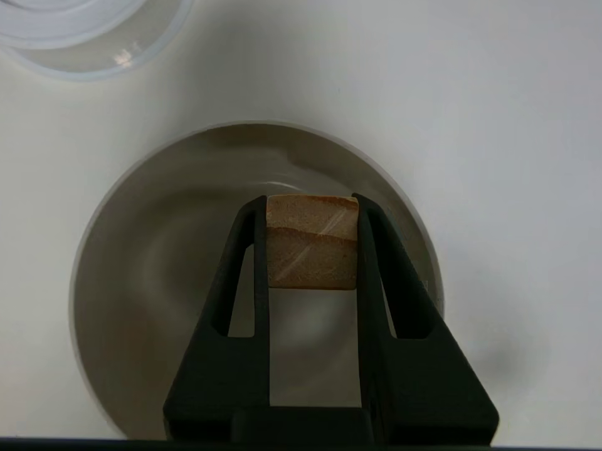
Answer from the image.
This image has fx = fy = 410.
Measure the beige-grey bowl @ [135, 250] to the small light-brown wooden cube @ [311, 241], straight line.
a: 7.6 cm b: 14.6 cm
a
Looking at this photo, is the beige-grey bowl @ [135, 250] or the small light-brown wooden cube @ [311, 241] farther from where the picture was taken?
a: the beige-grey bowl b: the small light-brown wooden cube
a
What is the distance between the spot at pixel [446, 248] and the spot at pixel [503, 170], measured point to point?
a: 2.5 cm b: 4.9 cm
b
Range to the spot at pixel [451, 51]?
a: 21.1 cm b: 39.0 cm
a
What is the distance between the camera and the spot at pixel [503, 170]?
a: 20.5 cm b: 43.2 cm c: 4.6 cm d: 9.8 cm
a
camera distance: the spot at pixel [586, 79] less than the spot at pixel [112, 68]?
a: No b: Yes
a
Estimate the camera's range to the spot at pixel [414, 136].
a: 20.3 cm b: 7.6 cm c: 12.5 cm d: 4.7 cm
a
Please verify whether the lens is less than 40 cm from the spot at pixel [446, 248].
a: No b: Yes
b
